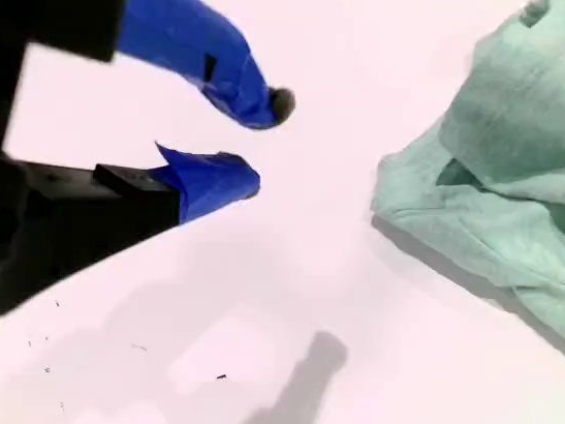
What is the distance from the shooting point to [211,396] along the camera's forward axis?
0.625ft

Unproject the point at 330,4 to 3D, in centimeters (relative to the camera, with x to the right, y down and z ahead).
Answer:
(3.1, -14.7, 28.0)

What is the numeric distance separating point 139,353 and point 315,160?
0.134m

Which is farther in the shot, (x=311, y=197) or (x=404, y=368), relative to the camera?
(x=311, y=197)

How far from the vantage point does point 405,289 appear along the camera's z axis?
6.71 inches

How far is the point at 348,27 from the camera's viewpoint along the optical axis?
0.262 meters

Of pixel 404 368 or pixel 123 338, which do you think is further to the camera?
pixel 123 338

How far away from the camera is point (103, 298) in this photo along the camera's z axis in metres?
0.256

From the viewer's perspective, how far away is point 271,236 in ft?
0.705

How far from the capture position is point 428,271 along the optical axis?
16.9cm

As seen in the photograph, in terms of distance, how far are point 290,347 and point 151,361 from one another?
0.244 feet

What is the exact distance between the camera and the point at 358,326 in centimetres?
17.2

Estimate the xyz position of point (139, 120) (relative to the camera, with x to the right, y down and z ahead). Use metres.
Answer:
(-0.106, -0.076, 0.333)

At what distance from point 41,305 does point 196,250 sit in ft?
0.381

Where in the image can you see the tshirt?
(518, 168)

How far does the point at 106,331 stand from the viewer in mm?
241

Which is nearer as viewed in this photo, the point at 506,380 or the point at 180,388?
the point at 506,380

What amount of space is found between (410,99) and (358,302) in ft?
0.360
